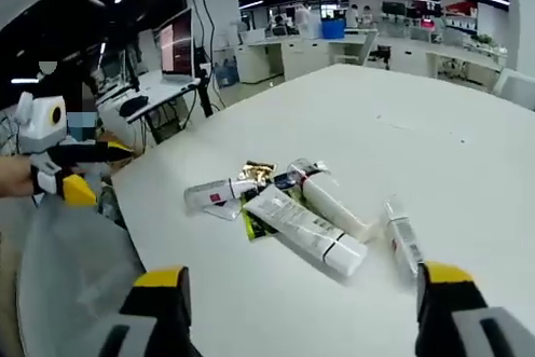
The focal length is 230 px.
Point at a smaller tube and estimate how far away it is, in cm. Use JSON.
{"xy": [324, 241], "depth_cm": 25.0}
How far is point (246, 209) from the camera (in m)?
0.33
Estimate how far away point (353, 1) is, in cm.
465.7
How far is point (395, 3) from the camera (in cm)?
407.0
